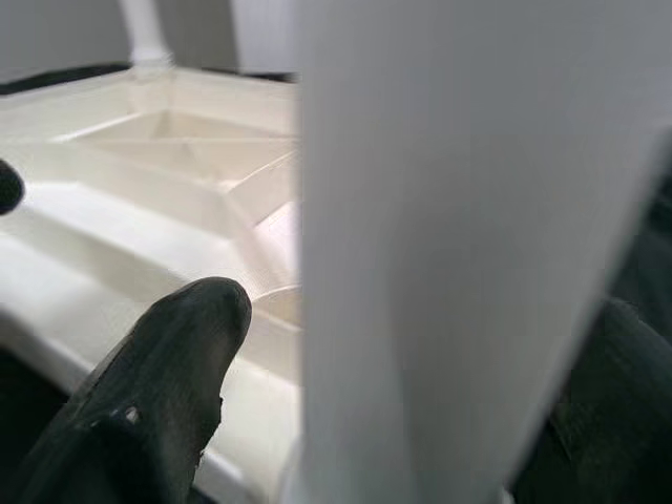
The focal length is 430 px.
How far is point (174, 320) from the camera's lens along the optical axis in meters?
0.072

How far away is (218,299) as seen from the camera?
0.084 m

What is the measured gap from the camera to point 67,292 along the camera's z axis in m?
0.191

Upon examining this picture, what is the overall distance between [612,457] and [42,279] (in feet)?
0.735

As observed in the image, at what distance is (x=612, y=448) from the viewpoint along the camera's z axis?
2.60 inches

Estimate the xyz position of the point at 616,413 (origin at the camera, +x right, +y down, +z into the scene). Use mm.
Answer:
(43, 25, 65)

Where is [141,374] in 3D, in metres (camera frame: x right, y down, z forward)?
(-0.028, 0.018, 0.061)

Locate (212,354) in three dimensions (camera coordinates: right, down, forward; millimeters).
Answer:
(-22, 19, 77)

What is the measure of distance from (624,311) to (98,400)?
0.083 metres

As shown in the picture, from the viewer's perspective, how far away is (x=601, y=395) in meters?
0.068

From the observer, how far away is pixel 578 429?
72 mm

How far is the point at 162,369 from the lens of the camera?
6.3 cm

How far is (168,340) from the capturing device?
0.068 meters

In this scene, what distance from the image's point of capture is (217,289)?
88mm
